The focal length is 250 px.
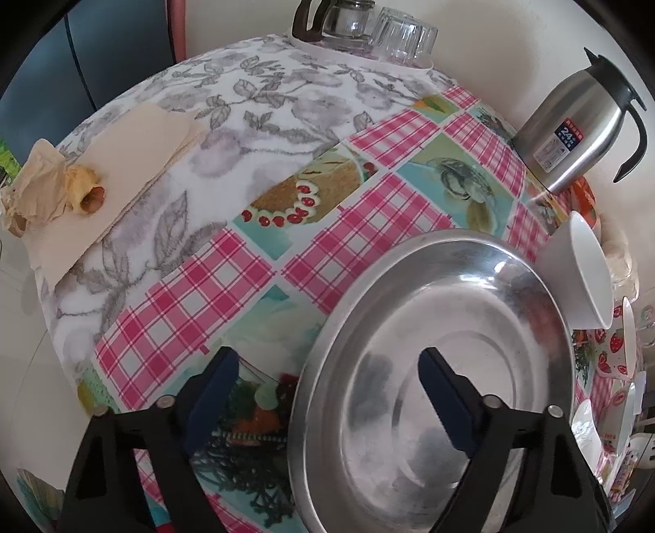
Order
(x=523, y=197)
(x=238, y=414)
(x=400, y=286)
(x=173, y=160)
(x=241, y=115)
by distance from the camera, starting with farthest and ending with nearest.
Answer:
(x=523, y=197) → (x=241, y=115) → (x=173, y=160) → (x=400, y=286) → (x=238, y=414)

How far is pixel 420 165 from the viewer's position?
200 mm

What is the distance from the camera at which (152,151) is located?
157mm

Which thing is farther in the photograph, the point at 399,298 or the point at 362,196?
the point at 362,196

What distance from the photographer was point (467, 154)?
0.225 meters

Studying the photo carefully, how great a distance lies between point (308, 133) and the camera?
0.626ft

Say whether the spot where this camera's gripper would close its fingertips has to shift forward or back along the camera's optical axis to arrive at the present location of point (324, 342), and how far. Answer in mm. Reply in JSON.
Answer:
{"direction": "back", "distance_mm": 27}

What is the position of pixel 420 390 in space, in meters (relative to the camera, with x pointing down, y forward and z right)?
(0.066, 0.135, 0.057)

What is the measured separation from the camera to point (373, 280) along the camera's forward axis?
0.117m

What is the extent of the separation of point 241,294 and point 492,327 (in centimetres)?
17.7

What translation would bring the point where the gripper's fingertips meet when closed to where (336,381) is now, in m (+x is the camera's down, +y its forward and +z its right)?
(0.014, -0.016, 0.005)

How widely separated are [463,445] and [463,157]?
0.269 meters

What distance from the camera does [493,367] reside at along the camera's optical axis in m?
0.148

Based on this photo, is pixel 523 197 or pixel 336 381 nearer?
pixel 336 381

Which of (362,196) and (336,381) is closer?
(336,381)

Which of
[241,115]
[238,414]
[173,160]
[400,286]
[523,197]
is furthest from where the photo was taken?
[523,197]

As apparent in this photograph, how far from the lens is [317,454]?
9.5 centimetres

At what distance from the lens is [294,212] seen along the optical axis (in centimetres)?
16.1

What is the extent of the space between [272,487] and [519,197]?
1.166 feet

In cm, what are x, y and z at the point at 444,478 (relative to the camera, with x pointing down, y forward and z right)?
(13.1, 11.5, 7.8)

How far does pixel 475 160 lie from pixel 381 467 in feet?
0.986

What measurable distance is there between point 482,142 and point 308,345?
0.322 metres

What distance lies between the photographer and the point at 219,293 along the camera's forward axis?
0.135m

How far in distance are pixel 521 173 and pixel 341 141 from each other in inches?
10.38

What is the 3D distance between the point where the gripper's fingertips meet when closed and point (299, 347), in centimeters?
1.4

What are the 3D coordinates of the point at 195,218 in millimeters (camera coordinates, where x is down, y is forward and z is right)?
(-42, 149, -88)

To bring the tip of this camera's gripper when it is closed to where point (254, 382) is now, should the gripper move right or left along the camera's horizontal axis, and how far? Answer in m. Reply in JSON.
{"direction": "left", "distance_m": 0.038}
